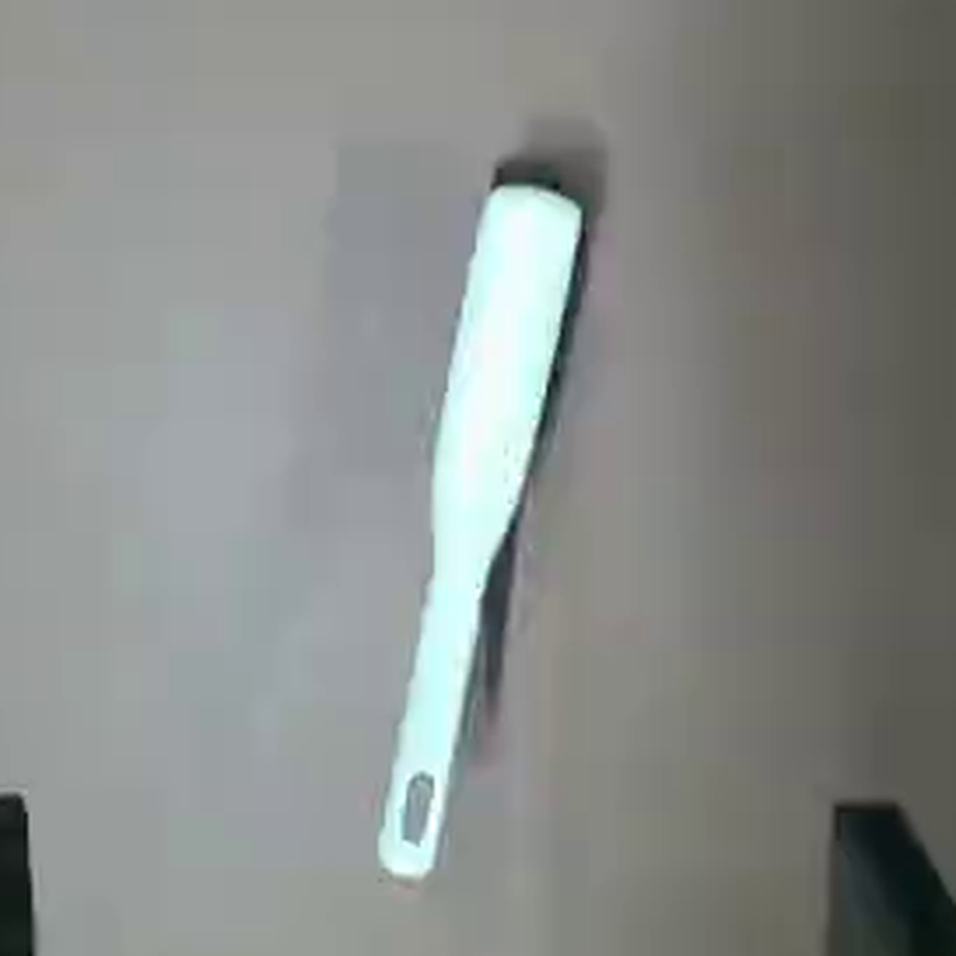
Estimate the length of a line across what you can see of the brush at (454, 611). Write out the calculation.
Real size ≈ 30.8 cm
Edges: (401, 878), (539, 187)
Apparent size = √((539 − 401)² + (878 − 187)²) = 705 px
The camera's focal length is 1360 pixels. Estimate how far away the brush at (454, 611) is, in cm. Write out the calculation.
Distance from the camera = focal length × real size / apparent size = 1360 × 30.8 / 705 = 59.4 cm
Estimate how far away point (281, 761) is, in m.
0.625
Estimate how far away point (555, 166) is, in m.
0.573
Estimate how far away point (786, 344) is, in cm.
58.5
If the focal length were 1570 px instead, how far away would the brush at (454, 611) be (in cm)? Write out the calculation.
Distance from the camera = focal length × real size / apparent size = 1570 × 30.8 / 705 = 68.6 cm
